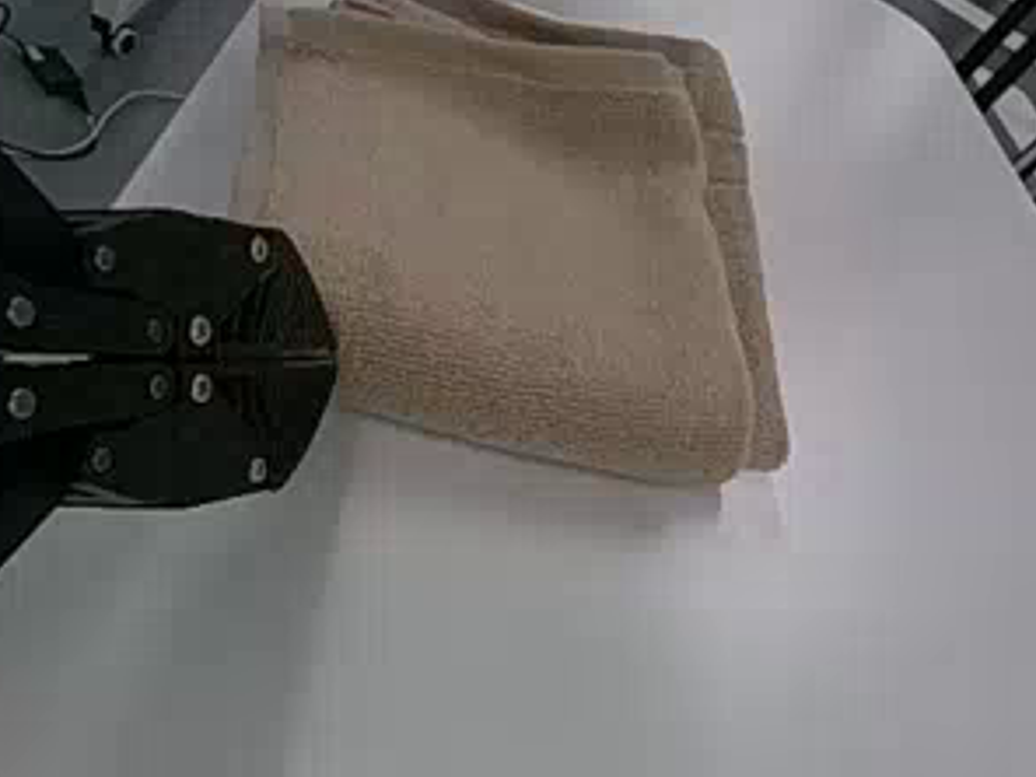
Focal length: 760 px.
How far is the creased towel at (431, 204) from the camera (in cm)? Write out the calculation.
Actual size: about 19.4 cm
Endpoints: (243, 165), (760, 273)
Size in the image = sqrt((760 - 243)^2 + (273 - 165)^2) = 528 px
Distance = focal length * actual size / size in the image = 760 * 19.4 / 528 = 27.9 cm
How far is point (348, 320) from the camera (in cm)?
20.9
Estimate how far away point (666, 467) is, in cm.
24.6
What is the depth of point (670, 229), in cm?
29.3
